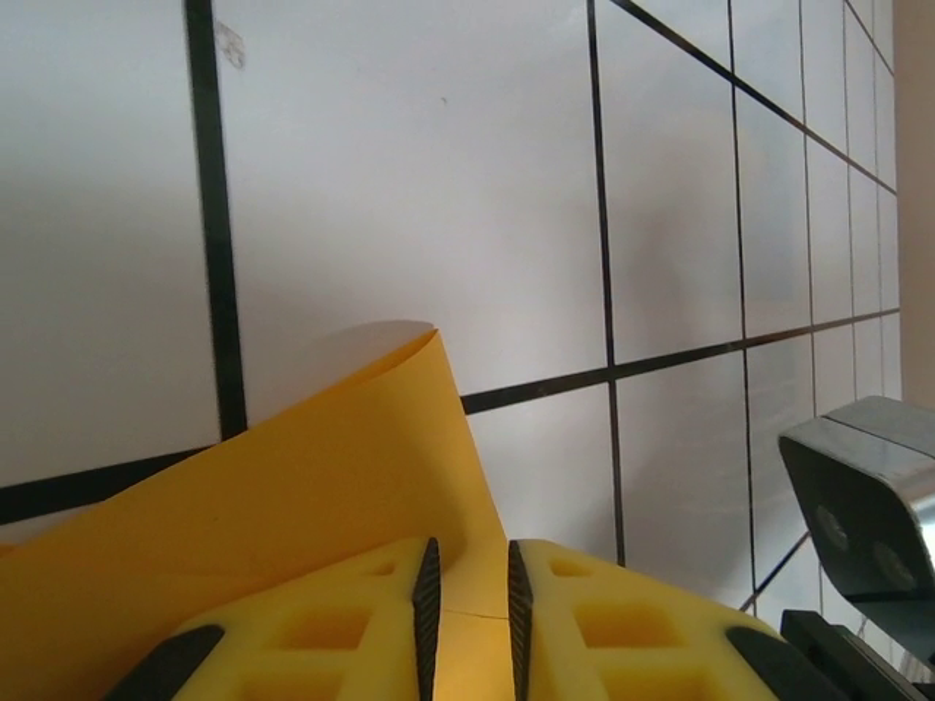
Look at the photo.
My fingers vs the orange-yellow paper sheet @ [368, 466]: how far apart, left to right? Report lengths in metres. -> 0.017 metres left
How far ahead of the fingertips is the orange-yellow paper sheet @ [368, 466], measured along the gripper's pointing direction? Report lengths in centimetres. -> 0.6 centimetres
